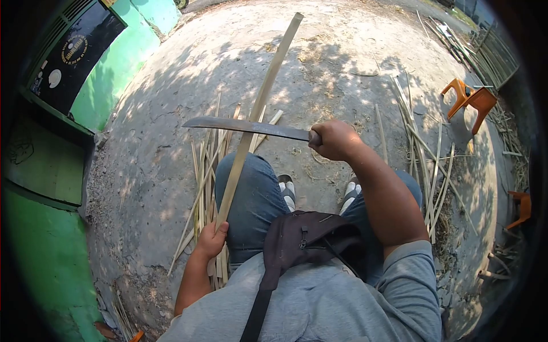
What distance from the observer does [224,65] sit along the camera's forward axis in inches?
43.74

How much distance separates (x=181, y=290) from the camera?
319mm

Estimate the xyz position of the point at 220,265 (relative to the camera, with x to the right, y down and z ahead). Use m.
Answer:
(-0.251, 0.416, 0.700)

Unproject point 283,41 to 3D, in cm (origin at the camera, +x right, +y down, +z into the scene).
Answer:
(2.2, -32.9, 34.2)

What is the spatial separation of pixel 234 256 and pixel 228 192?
0.181 metres

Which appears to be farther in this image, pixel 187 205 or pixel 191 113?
pixel 191 113

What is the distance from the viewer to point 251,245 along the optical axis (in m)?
0.404

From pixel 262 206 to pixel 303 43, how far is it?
4.258ft

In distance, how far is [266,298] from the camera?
8.04 inches

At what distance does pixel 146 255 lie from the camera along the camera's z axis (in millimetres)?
765

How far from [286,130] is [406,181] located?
299 millimetres

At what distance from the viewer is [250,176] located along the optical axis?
41.2 cm

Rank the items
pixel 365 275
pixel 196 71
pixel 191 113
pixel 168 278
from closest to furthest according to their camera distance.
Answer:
pixel 365 275
pixel 168 278
pixel 191 113
pixel 196 71

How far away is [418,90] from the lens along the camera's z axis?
0.807m

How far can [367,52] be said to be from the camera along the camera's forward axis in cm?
95.9

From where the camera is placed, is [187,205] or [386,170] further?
[187,205]

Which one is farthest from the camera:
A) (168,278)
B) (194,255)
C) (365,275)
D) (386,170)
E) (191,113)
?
(191,113)

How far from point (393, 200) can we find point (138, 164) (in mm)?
1301

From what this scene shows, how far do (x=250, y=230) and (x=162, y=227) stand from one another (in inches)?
27.24

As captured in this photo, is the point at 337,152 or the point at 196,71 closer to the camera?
the point at 337,152

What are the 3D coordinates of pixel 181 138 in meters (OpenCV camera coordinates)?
(-0.564, -0.218, 0.937)

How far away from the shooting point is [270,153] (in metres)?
0.840

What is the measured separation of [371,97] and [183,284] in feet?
3.907
